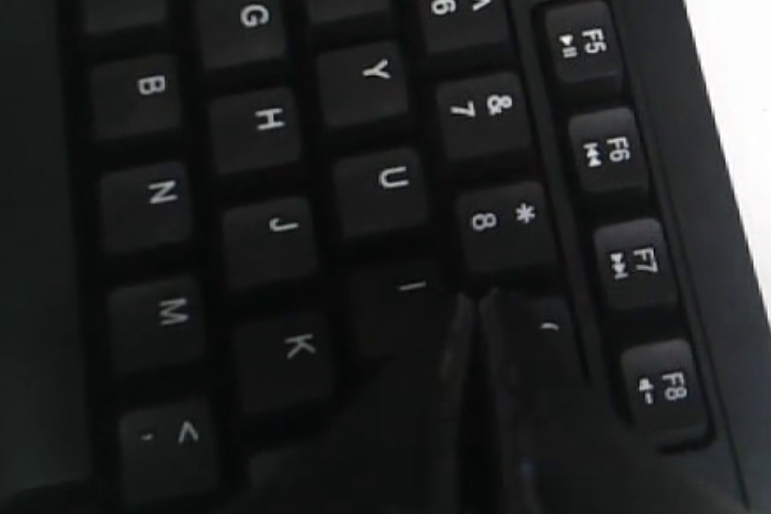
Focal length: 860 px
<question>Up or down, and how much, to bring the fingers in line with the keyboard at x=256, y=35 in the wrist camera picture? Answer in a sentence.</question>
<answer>In the end effector frame, the vertical misalignment between the approach axis and the keyboard is 4.1 cm up.</answer>
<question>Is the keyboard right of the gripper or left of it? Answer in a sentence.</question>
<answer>Aligning the TCP with the keyboard requires a shift to the left.</answer>
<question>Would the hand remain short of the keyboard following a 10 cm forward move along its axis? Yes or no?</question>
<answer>No</answer>
